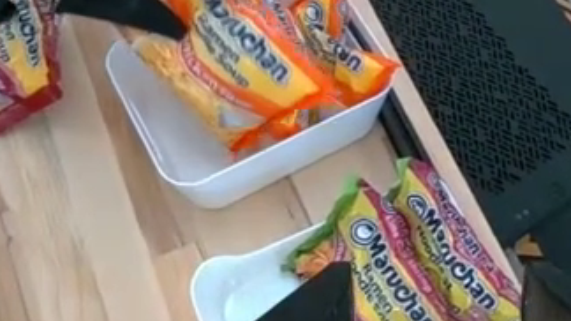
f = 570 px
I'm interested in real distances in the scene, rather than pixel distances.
distance from the point at (420, 304) to the point at (274, 230) is roughly 17 centimetres
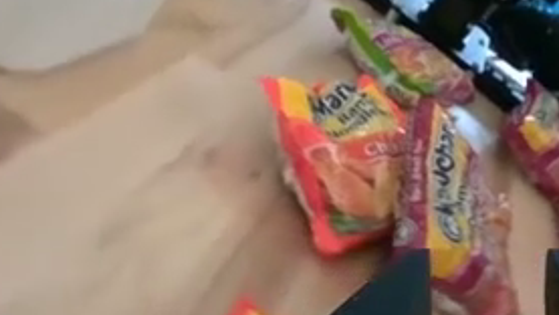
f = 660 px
distance from the point at (122, 257) to the point at (216, 168) is roughly 9 centimetres
